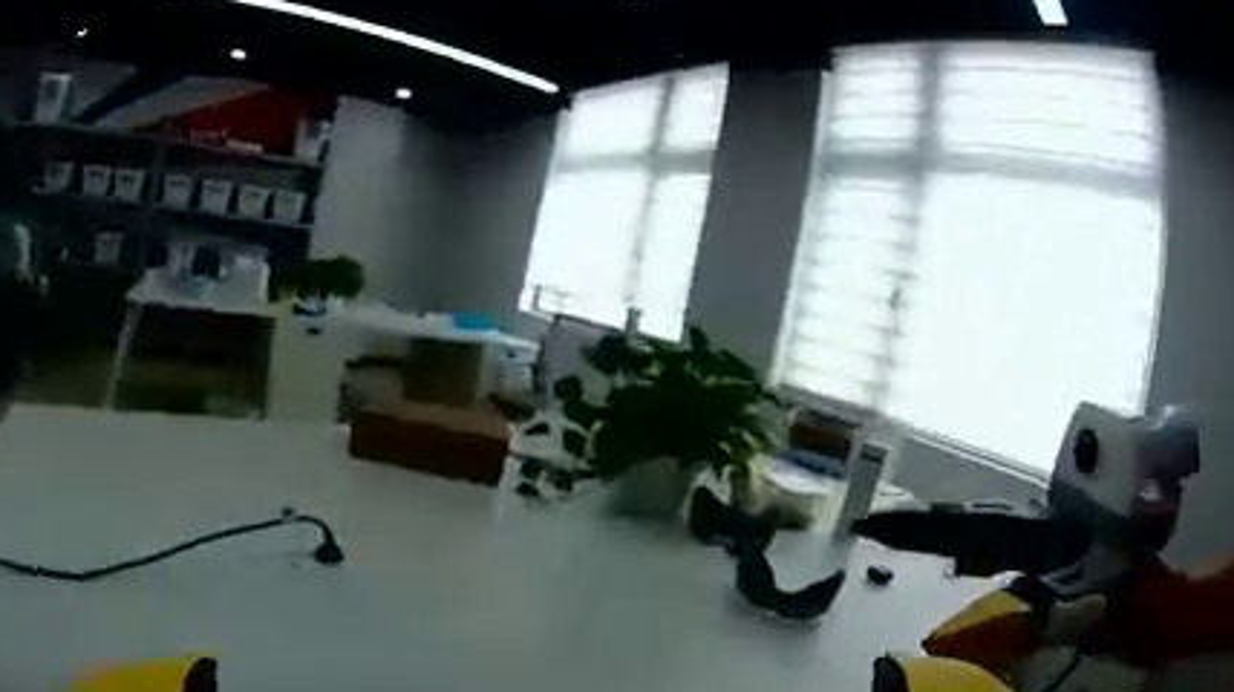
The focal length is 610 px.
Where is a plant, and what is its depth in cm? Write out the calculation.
Position in the image: (684, 402)
Edge pixels: (537, 418), (772, 398)
Span in the image = sqrt((772 - 537)^2 + (418 - 398)^2) = 236 px
Physical span ≈ 46.8 cm
Distance from the camera = focal length * physical span / span in the image = 610 * 46.8 / 236 = 121.0 cm
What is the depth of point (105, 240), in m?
4.212
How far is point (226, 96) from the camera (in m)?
4.753
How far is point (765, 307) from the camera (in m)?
2.941
